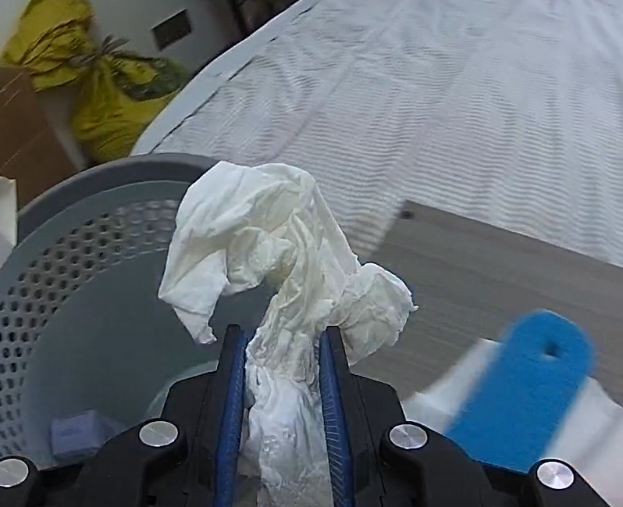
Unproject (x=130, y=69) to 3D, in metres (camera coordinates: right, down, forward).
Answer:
(-0.484, -0.497, 1.166)

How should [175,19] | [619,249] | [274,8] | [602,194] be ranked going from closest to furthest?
[619,249], [602,194], [274,8], [175,19]

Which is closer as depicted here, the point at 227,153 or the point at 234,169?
the point at 234,169

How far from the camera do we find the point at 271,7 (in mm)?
1291

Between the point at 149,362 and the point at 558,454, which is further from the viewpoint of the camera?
the point at 149,362

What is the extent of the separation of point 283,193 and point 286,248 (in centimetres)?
1.4

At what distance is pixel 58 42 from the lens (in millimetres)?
1026

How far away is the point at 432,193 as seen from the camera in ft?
1.404

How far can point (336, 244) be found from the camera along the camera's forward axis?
0.124 meters

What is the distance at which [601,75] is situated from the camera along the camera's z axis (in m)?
0.508

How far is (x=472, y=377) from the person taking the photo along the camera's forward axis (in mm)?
216

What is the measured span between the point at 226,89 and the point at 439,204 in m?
0.349

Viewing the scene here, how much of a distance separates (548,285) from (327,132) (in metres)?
0.325

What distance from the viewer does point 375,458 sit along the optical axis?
0.245 feet

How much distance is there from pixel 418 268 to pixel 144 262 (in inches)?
9.38

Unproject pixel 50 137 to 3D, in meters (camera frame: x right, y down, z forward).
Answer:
(-0.589, -0.261, 0.950)

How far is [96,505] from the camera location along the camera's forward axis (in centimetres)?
5.6
